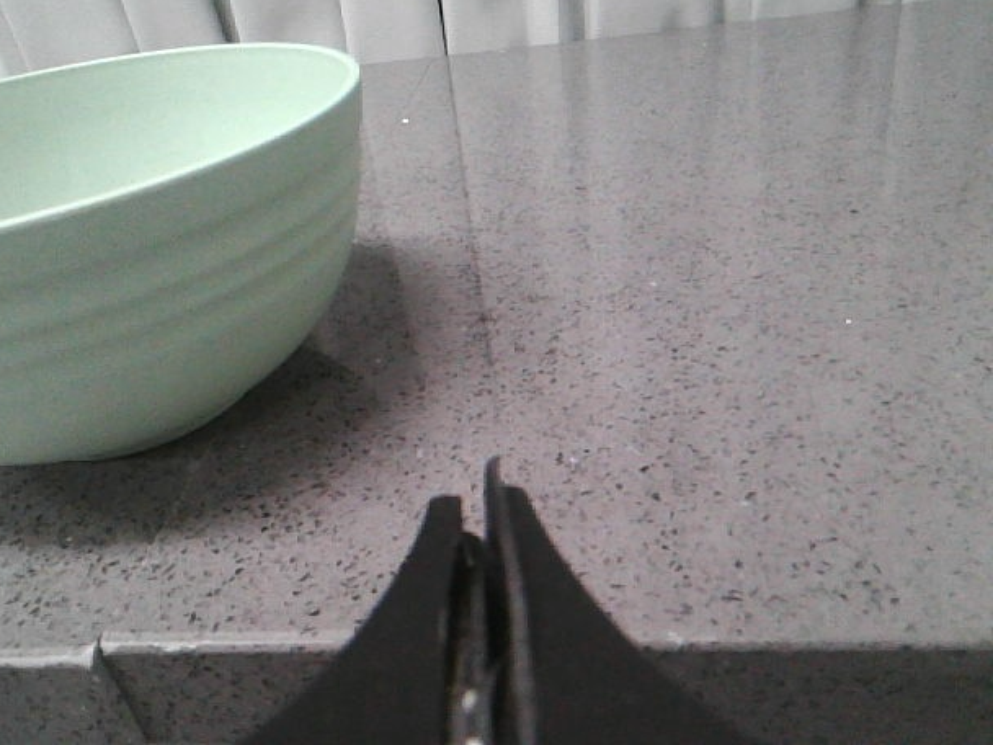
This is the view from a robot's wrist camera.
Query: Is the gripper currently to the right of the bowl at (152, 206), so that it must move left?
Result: Yes.
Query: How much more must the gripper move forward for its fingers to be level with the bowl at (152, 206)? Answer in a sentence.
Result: In the gripper's forward direction, the gap from the tips to the bowl at (152, 206) measures 8.0 cm.
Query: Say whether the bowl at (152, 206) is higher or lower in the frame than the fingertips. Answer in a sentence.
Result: The bowl at (152, 206) is higher in the frame.
